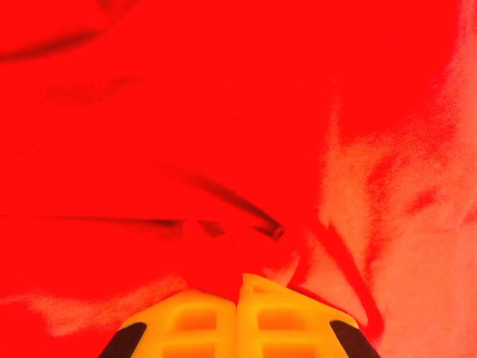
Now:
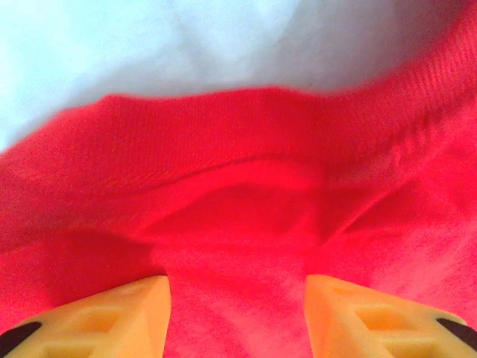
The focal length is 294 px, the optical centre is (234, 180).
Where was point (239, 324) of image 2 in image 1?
out of view
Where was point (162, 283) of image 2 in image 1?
moved
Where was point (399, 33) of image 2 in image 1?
out of view
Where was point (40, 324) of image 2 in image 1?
on the gripper
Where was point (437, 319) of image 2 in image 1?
on the gripper
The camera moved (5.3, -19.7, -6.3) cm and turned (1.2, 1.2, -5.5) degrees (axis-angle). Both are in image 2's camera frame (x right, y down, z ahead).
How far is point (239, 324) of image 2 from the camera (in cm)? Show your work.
In image 1: out of view, so can't triangulate
Depth ≈ 10.6 cm
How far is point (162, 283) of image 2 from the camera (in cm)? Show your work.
In image 1: it moved, so can't triangulate
Depth ≈ 8.6 cm
